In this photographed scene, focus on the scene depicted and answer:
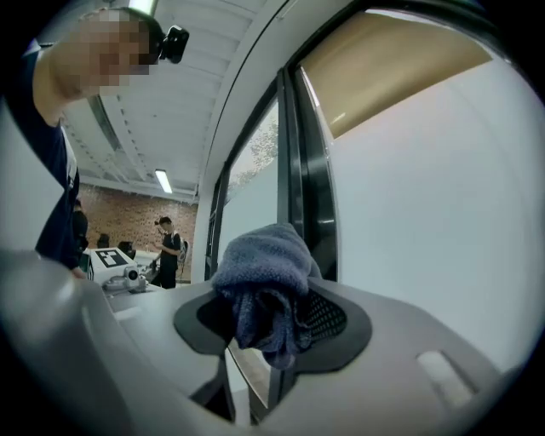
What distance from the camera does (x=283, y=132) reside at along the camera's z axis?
51.2 centimetres

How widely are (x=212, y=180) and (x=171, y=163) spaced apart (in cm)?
98.0

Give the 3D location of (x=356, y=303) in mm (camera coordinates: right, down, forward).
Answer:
(47, 51, 56)

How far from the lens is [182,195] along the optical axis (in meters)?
3.365

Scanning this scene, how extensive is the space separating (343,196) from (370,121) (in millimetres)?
214

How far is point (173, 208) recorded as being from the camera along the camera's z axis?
10.569 ft

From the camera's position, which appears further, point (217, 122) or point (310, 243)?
point (217, 122)

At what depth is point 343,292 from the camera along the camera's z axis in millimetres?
69

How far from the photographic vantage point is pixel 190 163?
225.1 cm

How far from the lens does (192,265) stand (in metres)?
2.192

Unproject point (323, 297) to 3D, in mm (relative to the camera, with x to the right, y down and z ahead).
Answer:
(32, 53, 70)

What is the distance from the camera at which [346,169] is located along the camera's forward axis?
0.994ft

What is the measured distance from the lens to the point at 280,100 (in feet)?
1.992

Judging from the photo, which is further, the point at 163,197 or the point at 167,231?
the point at 163,197

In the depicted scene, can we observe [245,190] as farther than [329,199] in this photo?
Yes

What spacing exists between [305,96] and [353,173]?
1.648 feet

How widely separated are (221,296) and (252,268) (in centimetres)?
3.0

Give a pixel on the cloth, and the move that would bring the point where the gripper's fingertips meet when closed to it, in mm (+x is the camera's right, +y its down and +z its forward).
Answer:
(266, 293), offset (3, -3, -32)
